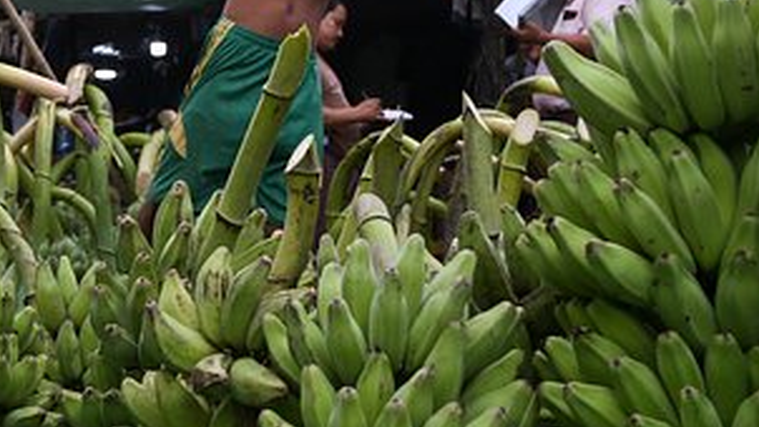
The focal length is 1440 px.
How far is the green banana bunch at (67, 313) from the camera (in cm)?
254.5
